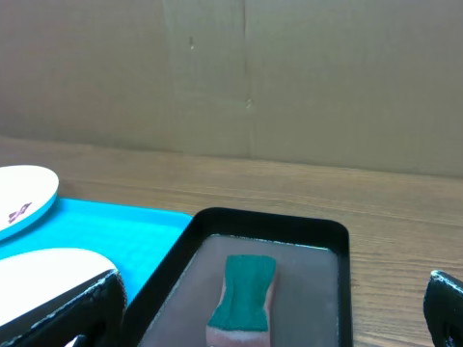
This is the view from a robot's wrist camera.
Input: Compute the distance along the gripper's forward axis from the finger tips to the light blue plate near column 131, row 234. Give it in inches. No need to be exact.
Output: 11
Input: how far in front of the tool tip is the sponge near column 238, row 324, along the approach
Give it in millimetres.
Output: 112
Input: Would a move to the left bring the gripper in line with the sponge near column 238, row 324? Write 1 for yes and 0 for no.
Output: 1
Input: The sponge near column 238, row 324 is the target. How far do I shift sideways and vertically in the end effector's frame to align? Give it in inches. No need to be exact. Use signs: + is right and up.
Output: (-1, -6)
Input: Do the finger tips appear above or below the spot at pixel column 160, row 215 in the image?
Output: below
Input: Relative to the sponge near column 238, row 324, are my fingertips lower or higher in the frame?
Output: higher
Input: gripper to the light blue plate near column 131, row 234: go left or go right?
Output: left
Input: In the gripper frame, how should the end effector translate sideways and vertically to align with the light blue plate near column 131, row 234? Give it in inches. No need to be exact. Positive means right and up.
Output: (-7, -7)
